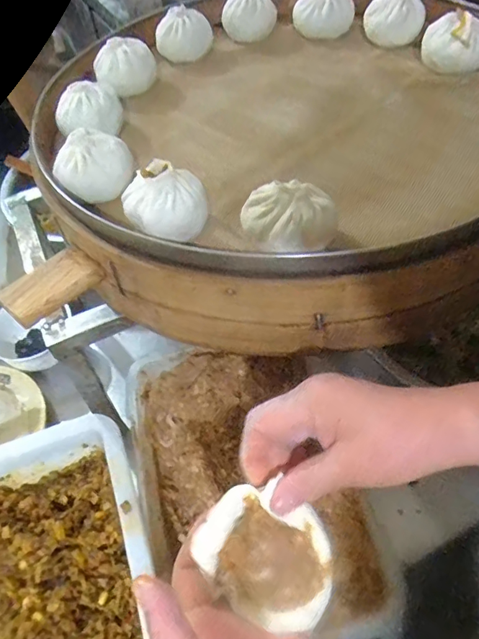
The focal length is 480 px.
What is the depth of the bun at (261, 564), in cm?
31.5
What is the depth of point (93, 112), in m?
0.456
